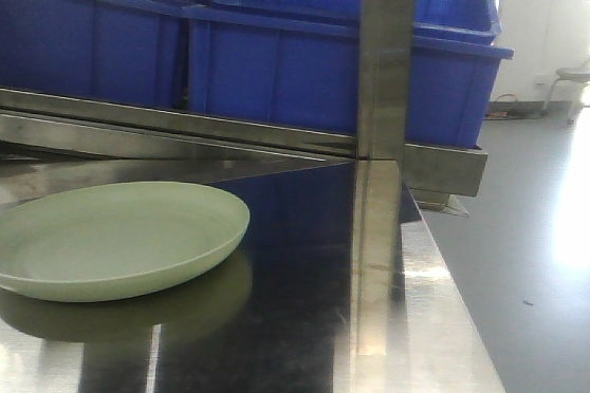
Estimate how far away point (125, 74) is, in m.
0.855
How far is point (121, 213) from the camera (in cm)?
52.9
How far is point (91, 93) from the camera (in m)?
0.865
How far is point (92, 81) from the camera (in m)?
0.850
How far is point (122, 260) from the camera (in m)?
0.428
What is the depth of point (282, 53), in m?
0.767
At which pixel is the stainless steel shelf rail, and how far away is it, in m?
(16, 145), 0.835 m
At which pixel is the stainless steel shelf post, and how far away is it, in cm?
(385, 27), 67.2 cm
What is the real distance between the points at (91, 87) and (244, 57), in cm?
27.2
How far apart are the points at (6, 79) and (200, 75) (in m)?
0.331
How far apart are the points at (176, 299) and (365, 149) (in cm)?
43.3
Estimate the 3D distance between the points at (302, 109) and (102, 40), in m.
0.344
